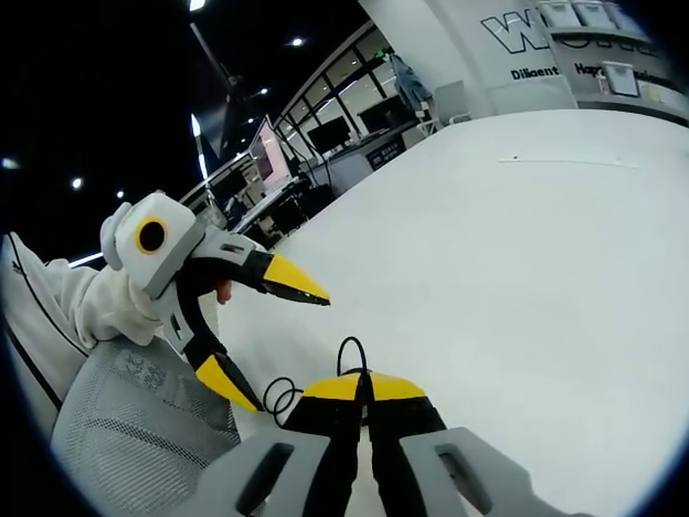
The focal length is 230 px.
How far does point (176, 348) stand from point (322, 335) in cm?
15.2

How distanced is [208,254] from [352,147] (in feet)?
7.92

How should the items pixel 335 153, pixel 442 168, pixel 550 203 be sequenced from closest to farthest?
1. pixel 550 203
2. pixel 442 168
3. pixel 335 153

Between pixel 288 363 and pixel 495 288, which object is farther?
pixel 288 363

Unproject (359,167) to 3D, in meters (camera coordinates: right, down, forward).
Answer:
(0.136, -0.875, 2.131)

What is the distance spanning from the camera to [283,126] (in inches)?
175.18

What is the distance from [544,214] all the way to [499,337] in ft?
0.54

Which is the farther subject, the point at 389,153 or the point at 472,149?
the point at 389,153

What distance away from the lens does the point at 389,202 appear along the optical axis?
0.45 m

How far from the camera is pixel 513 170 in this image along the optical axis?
0.29 meters

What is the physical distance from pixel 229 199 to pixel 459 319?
3.95 meters

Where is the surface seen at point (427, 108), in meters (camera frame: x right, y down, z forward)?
(0.817, -1.527, 1.916)

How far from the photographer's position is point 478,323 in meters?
0.15

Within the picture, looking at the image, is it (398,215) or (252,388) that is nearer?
(252,388)

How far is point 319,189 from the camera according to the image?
2574mm

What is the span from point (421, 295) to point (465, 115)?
6.989 feet

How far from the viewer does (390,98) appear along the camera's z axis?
8.421 ft

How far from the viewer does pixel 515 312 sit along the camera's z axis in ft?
0.45

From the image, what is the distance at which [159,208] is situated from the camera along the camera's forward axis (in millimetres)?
131

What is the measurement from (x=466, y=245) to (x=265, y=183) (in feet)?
2.87

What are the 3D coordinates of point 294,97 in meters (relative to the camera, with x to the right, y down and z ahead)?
(-1.059, -3.245, 3.861)

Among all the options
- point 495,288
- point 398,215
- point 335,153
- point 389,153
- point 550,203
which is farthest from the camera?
point 335,153

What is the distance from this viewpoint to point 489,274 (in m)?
0.18
